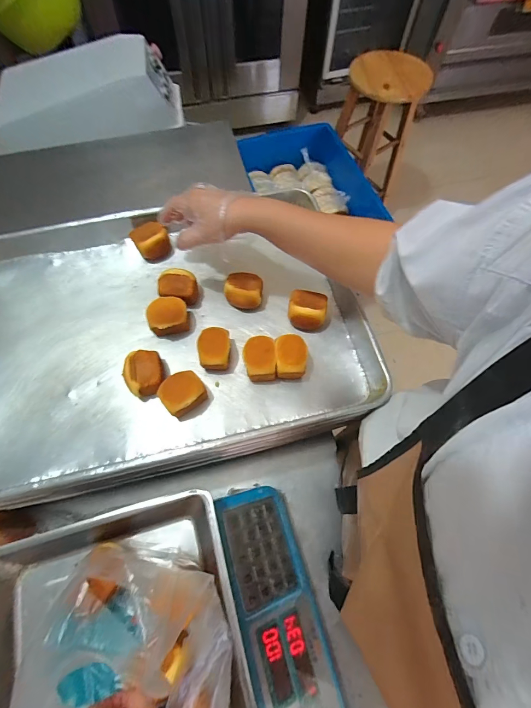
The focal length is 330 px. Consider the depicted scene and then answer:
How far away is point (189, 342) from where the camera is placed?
0.518 m

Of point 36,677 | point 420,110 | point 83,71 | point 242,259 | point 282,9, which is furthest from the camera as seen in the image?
point 282,9

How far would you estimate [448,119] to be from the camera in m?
1.928

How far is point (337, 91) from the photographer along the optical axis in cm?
191.8

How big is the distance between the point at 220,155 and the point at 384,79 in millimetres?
687

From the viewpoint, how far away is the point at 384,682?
0.263 meters

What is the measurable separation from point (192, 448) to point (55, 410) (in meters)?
0.218

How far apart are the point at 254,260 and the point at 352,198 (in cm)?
89.9

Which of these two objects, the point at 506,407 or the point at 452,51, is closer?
the point at 506,407

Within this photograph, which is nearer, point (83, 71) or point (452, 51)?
point (83, 71)

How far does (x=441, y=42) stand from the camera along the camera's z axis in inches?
62.66

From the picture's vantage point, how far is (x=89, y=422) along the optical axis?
1.511 feet

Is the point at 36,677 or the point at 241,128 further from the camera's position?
the point at 241,128

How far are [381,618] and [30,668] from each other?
295mm

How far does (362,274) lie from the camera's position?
1.325 feet

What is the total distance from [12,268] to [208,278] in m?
0.336

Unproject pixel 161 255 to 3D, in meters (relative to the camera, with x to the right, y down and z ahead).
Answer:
(-0.181, -0.171, 0.572)

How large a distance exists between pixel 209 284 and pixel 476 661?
1.680 ft

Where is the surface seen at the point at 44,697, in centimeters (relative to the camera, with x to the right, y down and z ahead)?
(-18.2, 28.2, 27.7)

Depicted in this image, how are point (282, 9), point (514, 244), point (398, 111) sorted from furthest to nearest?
point (282, 9) > point (398, 111) > point (514, 244)

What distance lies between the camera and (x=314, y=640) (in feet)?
1.433

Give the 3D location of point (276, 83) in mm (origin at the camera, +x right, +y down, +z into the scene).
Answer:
(60, -1469, 1784)

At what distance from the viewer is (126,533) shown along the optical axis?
405mm
